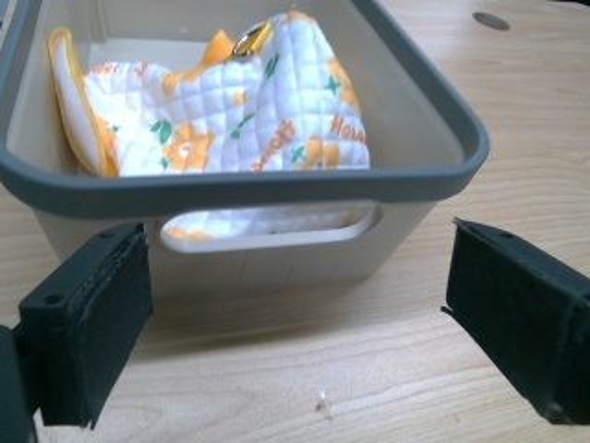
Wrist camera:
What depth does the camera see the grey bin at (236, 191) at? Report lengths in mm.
129 mm.
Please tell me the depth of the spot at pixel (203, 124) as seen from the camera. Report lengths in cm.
20.2 cm.
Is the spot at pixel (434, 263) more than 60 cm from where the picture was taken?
No.
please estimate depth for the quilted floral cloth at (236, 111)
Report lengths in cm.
19.7 cm.
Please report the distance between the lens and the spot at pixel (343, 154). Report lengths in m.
0.190 m.
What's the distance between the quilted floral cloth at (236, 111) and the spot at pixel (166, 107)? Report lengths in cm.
4.0 cm.
